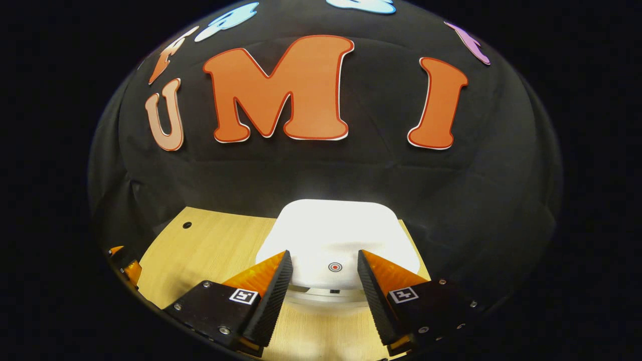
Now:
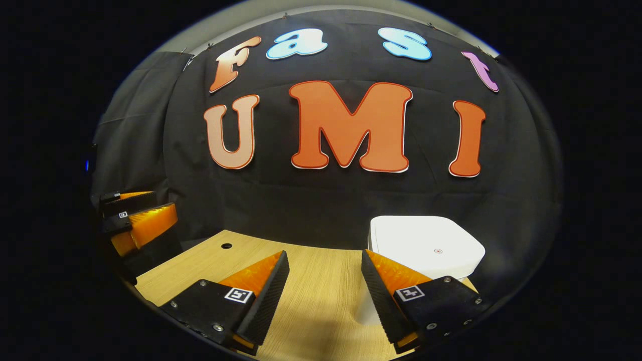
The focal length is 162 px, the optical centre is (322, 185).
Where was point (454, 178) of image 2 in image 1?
[415, 149]
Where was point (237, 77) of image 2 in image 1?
[168, 66]
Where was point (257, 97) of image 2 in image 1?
[178, 80]
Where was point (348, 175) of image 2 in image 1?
[276, 146]
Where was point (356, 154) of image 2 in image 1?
[278, 122]
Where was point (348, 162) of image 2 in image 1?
[271, 131]
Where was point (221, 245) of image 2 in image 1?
[183, 225]
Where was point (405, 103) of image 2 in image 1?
[342, 56]
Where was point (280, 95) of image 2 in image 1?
[198, 73]
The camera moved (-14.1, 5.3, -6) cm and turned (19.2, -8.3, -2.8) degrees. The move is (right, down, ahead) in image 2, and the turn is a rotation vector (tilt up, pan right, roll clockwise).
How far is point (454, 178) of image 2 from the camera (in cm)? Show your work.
Match in image 1: (415, 149)
Lens distortion: too large to triangulate
Depth ≈ 41.0 cm
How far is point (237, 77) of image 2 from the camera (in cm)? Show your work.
Match in image 1: (168, 66)
Lens distortion: too large to triangulate
Depth ≈ 40.4 cm
